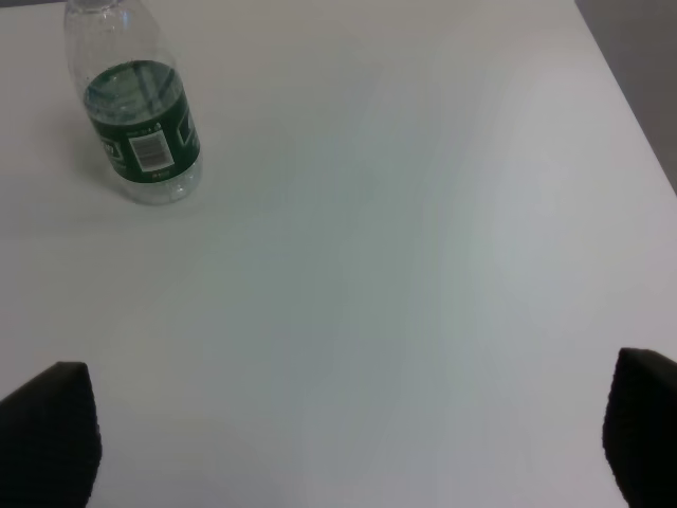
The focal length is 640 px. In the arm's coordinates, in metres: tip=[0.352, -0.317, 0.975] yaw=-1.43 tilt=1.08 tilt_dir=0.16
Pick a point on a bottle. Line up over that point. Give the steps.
Bottle: at (121, 62)
Going straight down, the gripper lands: below the image
Offset right in the image: about -0.124 m
Offset up in the image: about 0.257 m
Image right, in the arm's axes = (cos(yaw), sin(yaw)) = (cos(-1.43), sin(-1.43)) = (0.140, -0.990)
Image up, in the arm's axes = (-sin(yaw), cos(yaw)) = (0.990, 0.140)
Move = offset right * image right + offset up * image up = -0.124 * (0.140, -0.990) + 0.257 * (0.990, 0.140) = (0.237, 0.159) m
New position = tip + move = (0.352, -0.317) + (0.237, 0.159) = (0.589, -0.158) m
Distance to move = sqrt(0.237^2 + 0.159^2) = 0.285 m
Lined up before the move (within 0.02 m)? 0.285 >= 0.02, so no
